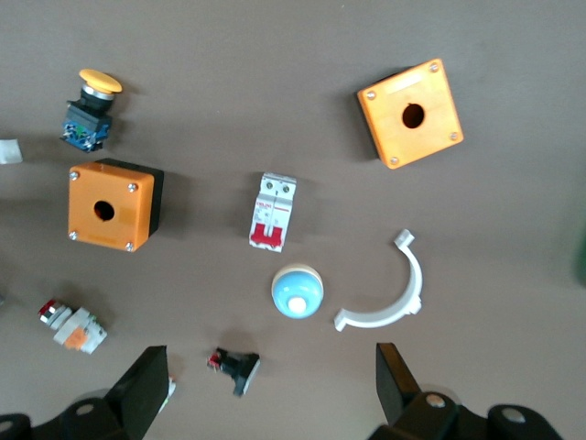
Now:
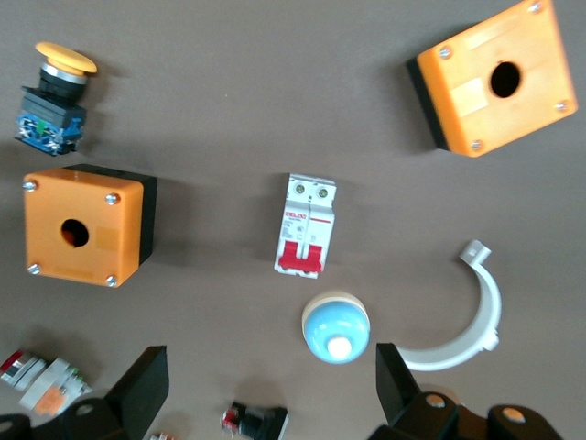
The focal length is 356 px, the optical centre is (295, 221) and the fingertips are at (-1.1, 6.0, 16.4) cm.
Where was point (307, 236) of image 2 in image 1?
[272, 220]
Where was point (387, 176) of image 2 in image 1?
[338, 177]
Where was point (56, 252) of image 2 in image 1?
[89, 224]
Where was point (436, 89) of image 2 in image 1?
[368, 118]
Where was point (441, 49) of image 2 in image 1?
[368, 92]
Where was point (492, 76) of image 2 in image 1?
[403, 113]
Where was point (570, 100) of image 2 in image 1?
[458, 132]
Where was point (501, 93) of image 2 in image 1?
[410, 125]
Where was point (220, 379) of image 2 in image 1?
[207, 329]
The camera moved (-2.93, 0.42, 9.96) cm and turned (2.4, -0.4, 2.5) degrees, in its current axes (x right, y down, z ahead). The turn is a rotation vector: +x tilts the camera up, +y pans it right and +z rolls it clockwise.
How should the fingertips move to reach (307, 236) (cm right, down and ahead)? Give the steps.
Same point in image 1: (272, 220)
Lens distortion: small
With the camera's turn undone = (272, 220) rotated by (-2.4, 0.4, -2.5) degrees = (275, 236)
Disparity in x = 275 - 307 = -32 px
Pixels from centre = 275 - 295 = -20 px
Depth = (focal length · move right - pixels from centre · move ahead) / disparity = (356 · (-2.93) - (-20) · 9.96) / (-32) = (-1043.08 - (-199.2)) / (-32) = -843.88 / (-32) = 26.4 cm
Right of the camera = (x - centre x) · depth / focal length = (307 - 295) · 26.4 / 356 = 0.9 cm
Down from the camera = (y - centre y) · depth / focal length = (236 - 221) · 26.4 / 356 = 1.1 cm
Offset = (right, down, depth) - fingertips = (0.9, 1.1, 26.4) - (-1.1, 6.0, 16.4) = (2.0, -4.9, 10.0) cm
Between the fingers? no
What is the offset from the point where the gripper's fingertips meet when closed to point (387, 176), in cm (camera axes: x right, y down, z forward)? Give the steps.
Same point in image 1: (338, 177)
Lens distortion: small
With the camera's turn undone = (338, 177) rotated by (-2.4, 0.4, -2.5) degrees = (339, 190)
Disparity in x = 339 - 387 = -48 px
Pixels from centre = 339 - 295 = 44 px
Depth = (focal length · move right - pixels from centre · move ahead) / disparity = (356 · (-2.93) - 44 · 9.96) / (-48) = (-1043.08 - 438.24) / (-48) = -1481.32 / (-48) = 30.9 cm
Right of the camera = (x - centre x) · depth / focal length = (387 - 295) · 30.9 / 356 = 8.0 cm
Down from the camera = (y - centre y) · depth / focal length = (176 - 221) · 30.9 / 356 = -3.9 cm
Offset = (right, down, depth) - fingertips = (8.0, -3.9, 30.9) - (-1.1, 6.0, 16.4) = (9.1, -9.9, 14.5) cm
Between the fingers? no
